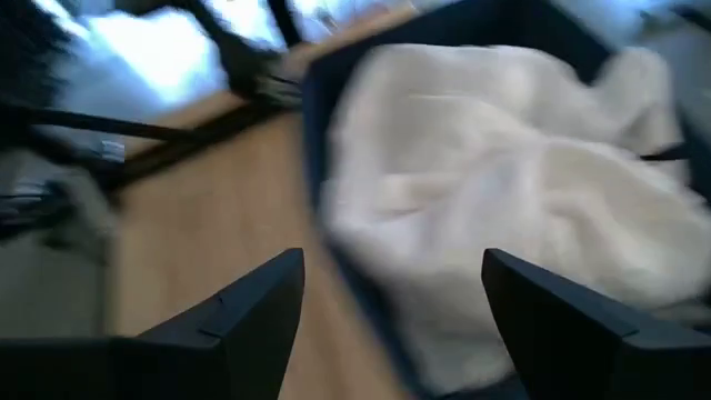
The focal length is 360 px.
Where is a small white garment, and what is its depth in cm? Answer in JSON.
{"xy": [484, 148], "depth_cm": 33.5}
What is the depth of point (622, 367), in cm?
5.7
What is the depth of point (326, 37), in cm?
82.8
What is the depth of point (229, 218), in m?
0.646
